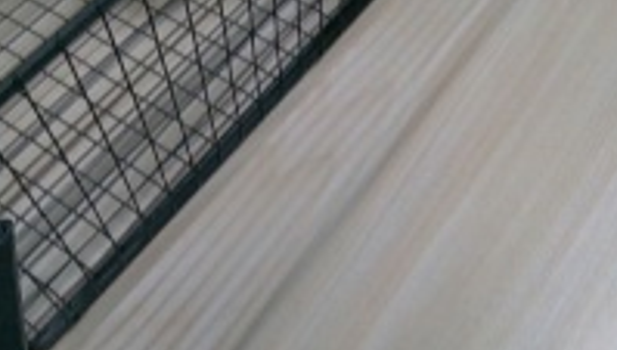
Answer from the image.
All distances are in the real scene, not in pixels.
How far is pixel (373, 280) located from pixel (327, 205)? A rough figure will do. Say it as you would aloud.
Three centimetres

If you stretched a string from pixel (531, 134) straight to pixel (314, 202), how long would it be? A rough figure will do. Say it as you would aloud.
Nine centimetres

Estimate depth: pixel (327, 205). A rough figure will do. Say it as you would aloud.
Twenty-five centimetres

